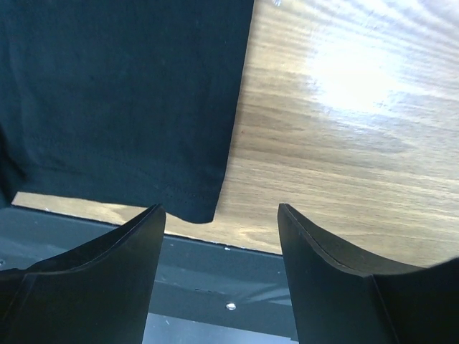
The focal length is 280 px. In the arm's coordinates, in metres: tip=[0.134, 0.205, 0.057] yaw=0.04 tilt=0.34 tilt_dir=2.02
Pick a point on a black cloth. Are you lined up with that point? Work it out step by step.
Black cloth: pixel (120, 89)
Where the gripper would land: (231, 165)
Offset right in the picture ≈ -0.065 m
Offset up in the picture ≈ 0.051 m
Picture right, in the arm's axes = (cos(yaw), sin(yaw)) = (cos(0.04), sin(0.04)) = (0.999, 0.040)
Picture up, in the arm's axes = (-sin(yaw), cos(yaw)) = (-0.040, 0.999)
Move = offset right · picture right + offset up · picture up = -0.065 · (0.999, 0.040) + 0.051 · (-0.040, 0.999) = (-0.067, 0.048) m
Goal = tip + move = (0.134, 0.205) + (-0.067, 0.048) = (0.067, 0.253) m
Distance to move = √((-0.067)² + 0.048²) = 0.082 m
Lined up (within 0.02 m)? 0.082 ≥ 0.02, so no
